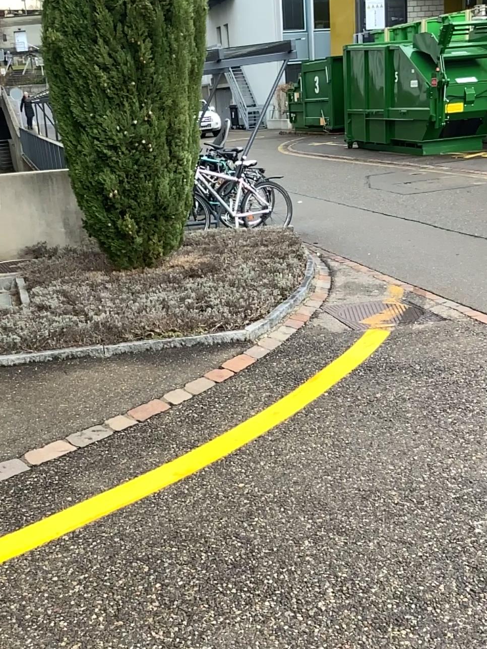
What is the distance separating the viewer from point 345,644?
89.9 inches

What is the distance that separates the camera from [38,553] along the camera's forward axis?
282 centimetres

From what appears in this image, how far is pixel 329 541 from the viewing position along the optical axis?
2.83m

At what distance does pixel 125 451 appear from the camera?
3.64 meters

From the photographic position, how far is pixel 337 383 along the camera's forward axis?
4.35 metres

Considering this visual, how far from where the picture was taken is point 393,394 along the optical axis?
4195mm

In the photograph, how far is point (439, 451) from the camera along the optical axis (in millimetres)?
3528

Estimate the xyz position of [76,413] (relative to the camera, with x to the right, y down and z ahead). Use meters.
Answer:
(-0.84, 0.45, 4.04)

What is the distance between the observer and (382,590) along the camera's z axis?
8.29 ft

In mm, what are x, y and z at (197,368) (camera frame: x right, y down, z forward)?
(-265, 252, 4616)

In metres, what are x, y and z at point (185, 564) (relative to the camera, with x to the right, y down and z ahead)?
(-0.20, 0.83, 2.73)

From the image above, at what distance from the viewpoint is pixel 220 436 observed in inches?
147
